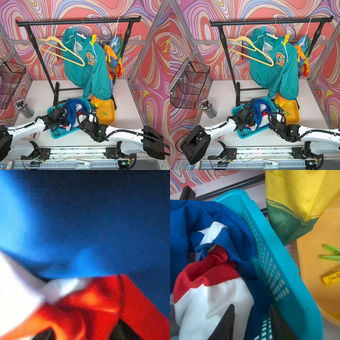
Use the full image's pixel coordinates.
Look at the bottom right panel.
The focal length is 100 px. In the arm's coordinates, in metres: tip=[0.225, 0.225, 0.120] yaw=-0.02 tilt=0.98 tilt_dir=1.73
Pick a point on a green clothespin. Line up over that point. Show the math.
Green clothespin: pixel (339, 255)
Going straight down, the gripper lands at: (266, 309)
Gap right in the picture ≈ 0.150 m
Gap up in the picture ≈ 0.087 m
Picture right, in the arm's axes = (cos(yaw), sin(yaw)) = (cos(-0.02), sin(-0.02)) = (1.000, -0.020)
Picture up, in the arm's axes = (-sin(yaw), cos(yaw)) = (0.020, 1.000)
Move = gap right · picture right + gap up · picture up = 0.150 · (1.000, -0.020) + 0.087 · (0.020, 1.000) = (0.152, 0.084) m
Target = tip + move = (0.225, 0.225) + (0.152, 0.084) = (0.377, 0.309) m
Distance to move = √(0.152² + 0.084²) = 0.174 m
Lined up already (within 0.02 m)? 0.174 ≥ 0.02, so no
